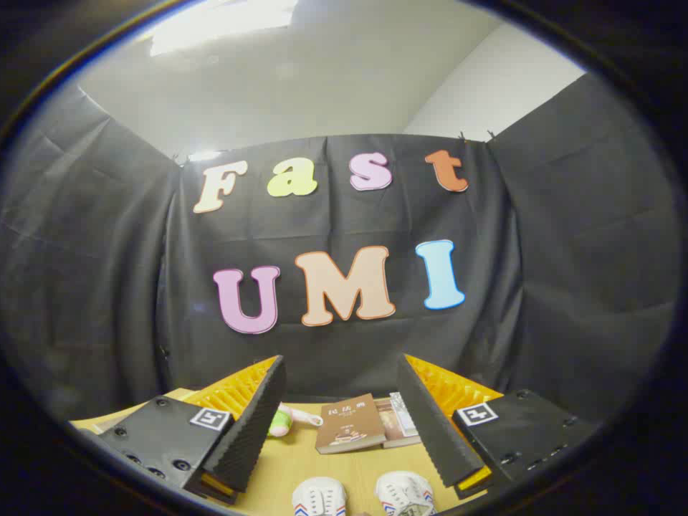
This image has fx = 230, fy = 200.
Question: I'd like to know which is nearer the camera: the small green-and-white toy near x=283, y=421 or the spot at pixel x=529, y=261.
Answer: The small green-and-white toy near x=283, y=421

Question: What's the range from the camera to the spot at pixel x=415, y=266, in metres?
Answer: 0.922 metres

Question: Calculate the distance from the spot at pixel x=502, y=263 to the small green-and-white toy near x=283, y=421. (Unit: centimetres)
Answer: 104.5 centimetres

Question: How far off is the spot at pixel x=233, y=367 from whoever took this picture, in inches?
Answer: 32.3 inches

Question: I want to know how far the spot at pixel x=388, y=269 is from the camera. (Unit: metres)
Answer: 0.927 metres

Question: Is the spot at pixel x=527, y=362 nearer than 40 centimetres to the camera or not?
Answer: No

